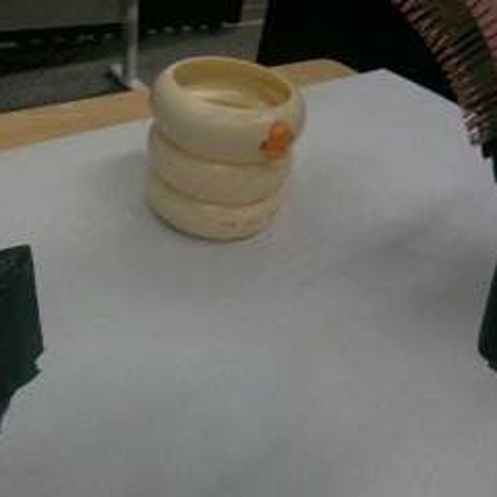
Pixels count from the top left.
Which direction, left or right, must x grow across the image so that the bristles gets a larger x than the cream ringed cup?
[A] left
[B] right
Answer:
[B]
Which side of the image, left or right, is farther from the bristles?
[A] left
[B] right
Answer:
[A]
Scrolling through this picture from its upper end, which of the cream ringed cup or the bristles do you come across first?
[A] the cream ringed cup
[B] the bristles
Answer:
[B]
